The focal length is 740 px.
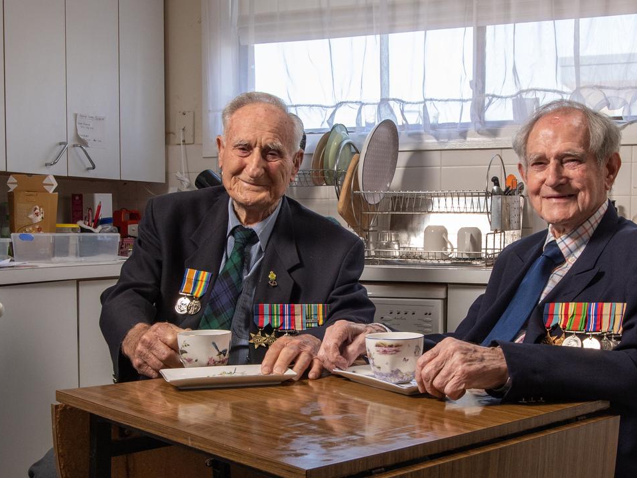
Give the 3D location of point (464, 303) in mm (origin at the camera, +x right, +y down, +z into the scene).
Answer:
(485, 215, 2451)

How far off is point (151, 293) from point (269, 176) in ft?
1.29

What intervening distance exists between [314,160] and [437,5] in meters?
0.83

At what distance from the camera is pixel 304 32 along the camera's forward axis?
11.0 ft

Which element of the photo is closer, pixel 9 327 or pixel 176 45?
pixel 9 327

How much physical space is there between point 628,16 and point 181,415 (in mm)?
2512

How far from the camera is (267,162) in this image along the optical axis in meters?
1.76

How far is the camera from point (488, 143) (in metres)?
3.02

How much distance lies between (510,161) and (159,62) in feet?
5.81

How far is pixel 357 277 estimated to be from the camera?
69.0 inches

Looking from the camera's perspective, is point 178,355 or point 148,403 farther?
point 178,355

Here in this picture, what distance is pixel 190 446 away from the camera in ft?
2.99

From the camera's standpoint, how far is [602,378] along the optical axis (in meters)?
1.12

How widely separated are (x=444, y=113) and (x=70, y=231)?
5.29 ft

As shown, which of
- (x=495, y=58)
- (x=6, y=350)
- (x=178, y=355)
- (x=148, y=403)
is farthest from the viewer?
(x=495, y=58)

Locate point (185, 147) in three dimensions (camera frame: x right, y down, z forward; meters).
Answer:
(-0.66, -0.45, 3.67)

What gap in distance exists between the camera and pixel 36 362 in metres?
2.46

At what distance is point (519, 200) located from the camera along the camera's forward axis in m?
2.76

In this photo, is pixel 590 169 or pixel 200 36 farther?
pixel 200 36

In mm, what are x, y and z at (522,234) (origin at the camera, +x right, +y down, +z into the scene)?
(829, -17, 2991)

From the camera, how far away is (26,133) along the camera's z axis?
113 inches

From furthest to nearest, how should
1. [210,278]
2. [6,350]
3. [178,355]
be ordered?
[6,350]
[210,278]
[178,355]

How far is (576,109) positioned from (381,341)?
28.9 inches
